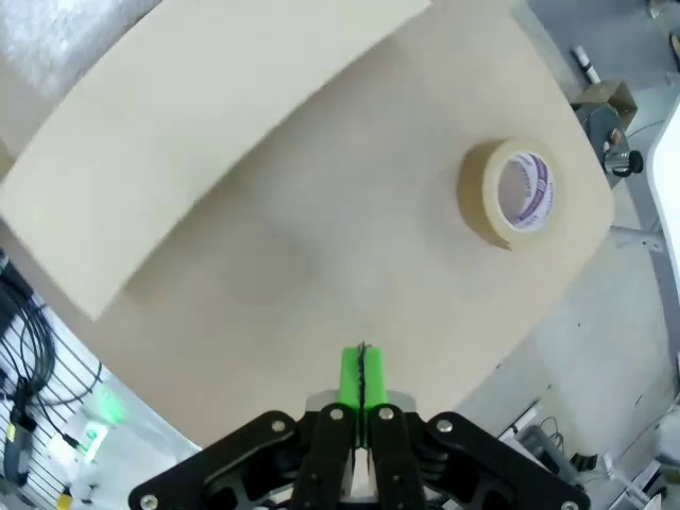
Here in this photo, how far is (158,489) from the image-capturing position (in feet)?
0.244

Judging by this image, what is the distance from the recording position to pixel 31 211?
219mm

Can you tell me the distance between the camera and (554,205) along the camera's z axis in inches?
14.49

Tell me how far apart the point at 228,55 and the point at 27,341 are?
51.6cm

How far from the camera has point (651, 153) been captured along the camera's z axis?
0.483 meters

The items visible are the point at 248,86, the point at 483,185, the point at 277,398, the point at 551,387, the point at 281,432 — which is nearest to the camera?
the point at 281,432

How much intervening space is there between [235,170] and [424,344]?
0.896 feet

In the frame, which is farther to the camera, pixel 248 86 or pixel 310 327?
pixel 310 327

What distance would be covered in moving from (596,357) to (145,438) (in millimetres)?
1860

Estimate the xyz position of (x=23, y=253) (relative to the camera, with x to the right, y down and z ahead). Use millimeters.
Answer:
(-320, -14, 312)

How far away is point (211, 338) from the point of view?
1.213ft

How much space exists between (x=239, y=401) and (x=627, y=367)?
2121 mm

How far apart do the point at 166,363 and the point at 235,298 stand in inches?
4.04

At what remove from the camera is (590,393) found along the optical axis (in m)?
1.550

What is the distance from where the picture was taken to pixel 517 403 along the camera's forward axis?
4.774 feet

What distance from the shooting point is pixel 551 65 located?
1245 mm

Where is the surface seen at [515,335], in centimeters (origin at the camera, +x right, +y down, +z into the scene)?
(23.2, 8.6, 44.3)

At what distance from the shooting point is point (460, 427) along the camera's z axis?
0.098m

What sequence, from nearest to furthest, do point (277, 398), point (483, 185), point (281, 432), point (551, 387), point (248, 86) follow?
1. point (281, 432)
2. point (248, 86)
3. point (483, 185)
4. point (277, 398)
5. point (551, 387)

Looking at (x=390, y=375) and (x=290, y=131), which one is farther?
(x=390, y=375)

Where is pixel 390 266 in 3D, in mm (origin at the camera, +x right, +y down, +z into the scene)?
(61, 0, 394)

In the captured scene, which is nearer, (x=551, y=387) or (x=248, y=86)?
(x=248, y=86)

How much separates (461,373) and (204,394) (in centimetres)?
29.7
